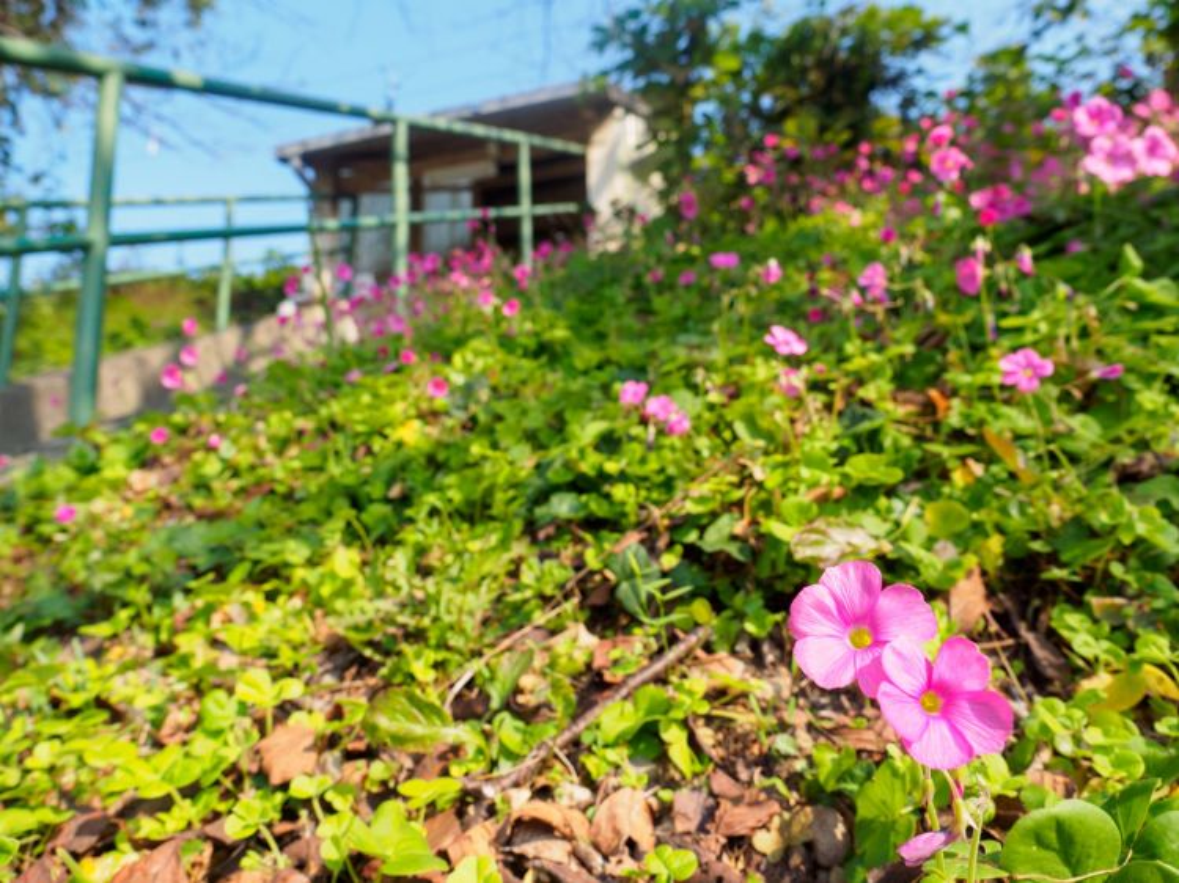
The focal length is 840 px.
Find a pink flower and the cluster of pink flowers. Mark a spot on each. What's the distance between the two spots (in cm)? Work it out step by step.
Pink flower: pixel (854, 624), depth ≈ 16.4 cm
Cluster of pink flowers: pixel (899, 665), depth ≈ 15.6 cm
Gap in the image plane ≈ 0.8 cm
Depth gap = 16.4 - 15.6 = 0.8 cm
Straight-line distance = sqrt(gap in the image plane^2 + depth gap^2) = sqrt(0.8^2 + 0.8^2) = 1.1 cm
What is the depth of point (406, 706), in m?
0.24
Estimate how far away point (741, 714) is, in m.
0.24
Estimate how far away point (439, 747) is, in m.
0.24
